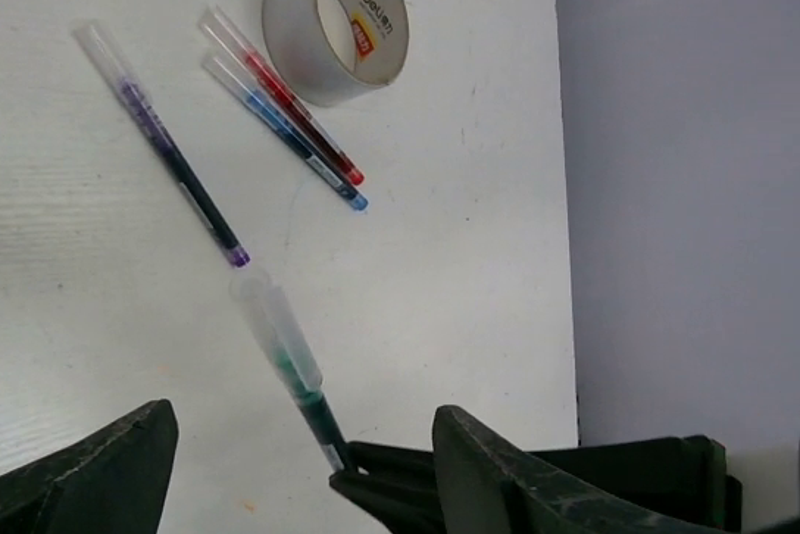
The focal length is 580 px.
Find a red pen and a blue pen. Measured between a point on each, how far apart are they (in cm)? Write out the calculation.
Red pen: pixel (218, 25), depth ≈ 32.4 cm
Blue pen: pixel (227, 72), depth ≈ 32.5 cm
Difference in the image plane ≈ 2.7 cm
Depth difference = 32.5 - 32.4 = 0.1 cm
Distance = √(difference in the image plane² + depth difference²) = √(2.7² + 0.1²) = 2.7 cm
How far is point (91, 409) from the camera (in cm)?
29.0
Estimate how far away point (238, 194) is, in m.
0.341
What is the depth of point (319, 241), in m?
0.386
